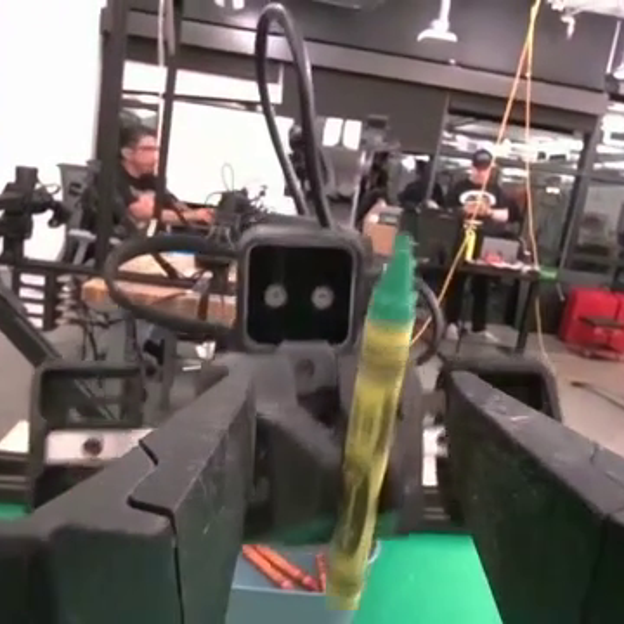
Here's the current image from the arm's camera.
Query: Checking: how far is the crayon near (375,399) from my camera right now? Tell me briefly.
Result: About 10.4 centimetres from the camera.
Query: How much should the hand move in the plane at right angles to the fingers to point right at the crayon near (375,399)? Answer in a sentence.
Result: You'd go 0.2 centimetres right and 0.4 centimetres up.
